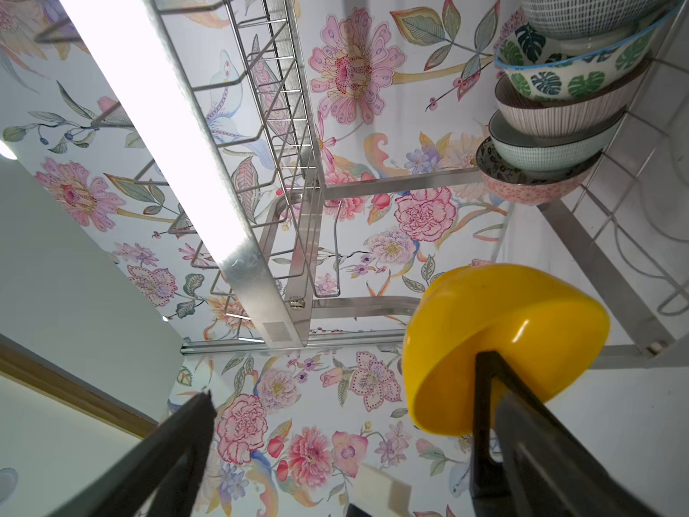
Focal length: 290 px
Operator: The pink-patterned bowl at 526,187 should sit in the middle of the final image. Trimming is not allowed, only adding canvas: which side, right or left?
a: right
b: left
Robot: a
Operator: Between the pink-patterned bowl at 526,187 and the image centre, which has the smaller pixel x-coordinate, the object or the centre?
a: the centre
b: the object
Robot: a
